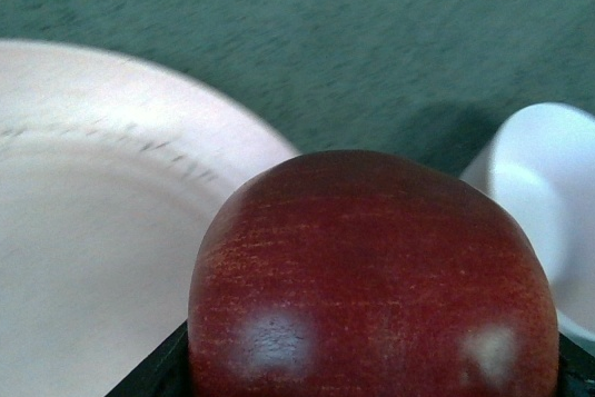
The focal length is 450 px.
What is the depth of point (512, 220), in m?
0.089
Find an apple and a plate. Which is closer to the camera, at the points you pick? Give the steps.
Apple: at (375, 338), depth: about 6.9 cm
Plate: at (102, 158), depth: about 16.9 cm
Compare the depths: 6.9 < 16.9
Closer to the camera: apple
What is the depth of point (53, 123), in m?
0.162
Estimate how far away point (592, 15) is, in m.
0.363
